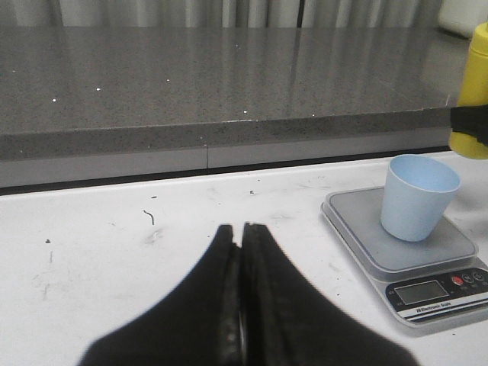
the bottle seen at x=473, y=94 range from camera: 0.454 m
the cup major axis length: 0.101 m
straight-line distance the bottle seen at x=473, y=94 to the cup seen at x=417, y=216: 0.170 m
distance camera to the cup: 0.414 m
